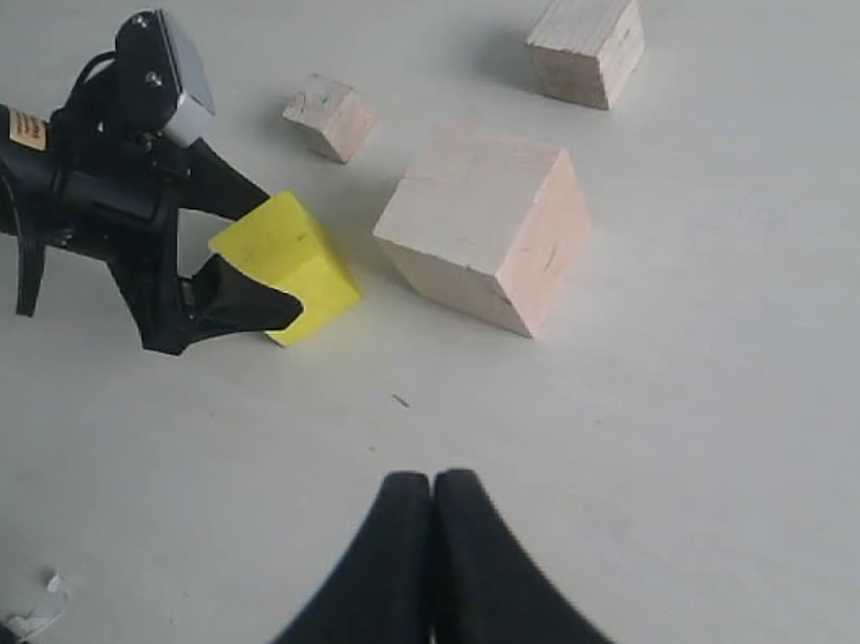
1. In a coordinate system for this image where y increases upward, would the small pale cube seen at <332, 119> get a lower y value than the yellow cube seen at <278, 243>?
no
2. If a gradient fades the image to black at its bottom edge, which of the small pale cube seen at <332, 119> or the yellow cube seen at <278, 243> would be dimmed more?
the yellow cube
